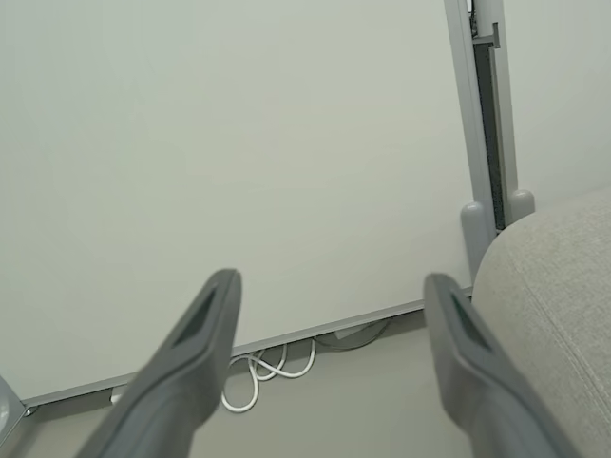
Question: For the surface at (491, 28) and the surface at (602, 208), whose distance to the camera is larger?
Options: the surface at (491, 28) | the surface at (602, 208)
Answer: the surface at (491, 28)

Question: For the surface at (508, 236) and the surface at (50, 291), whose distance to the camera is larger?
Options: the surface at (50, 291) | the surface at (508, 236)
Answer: the surface at (50, 291)

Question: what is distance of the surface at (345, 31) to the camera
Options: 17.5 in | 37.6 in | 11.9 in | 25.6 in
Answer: 25.6 in

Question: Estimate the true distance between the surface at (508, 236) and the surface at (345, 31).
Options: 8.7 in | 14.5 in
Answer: 14.5 in

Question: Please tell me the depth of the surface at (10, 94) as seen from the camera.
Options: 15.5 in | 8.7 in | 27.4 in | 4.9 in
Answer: 27.4 in

